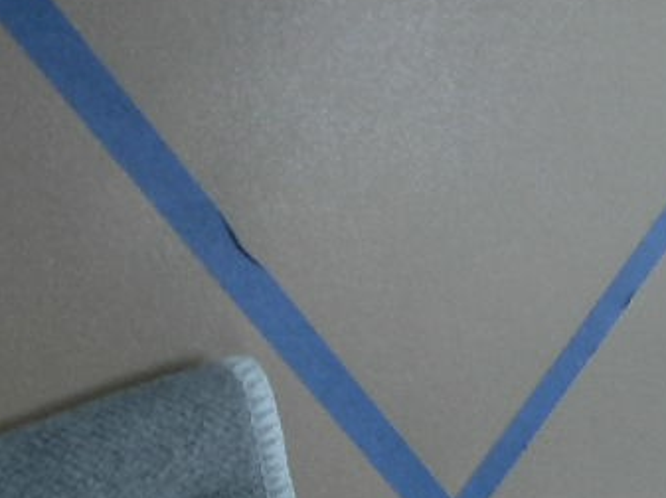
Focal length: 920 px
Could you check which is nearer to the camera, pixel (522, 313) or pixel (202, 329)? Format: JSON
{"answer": "pixel (202, 329)"}

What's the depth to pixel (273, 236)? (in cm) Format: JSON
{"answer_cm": 20}

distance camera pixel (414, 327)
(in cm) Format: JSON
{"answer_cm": 22}

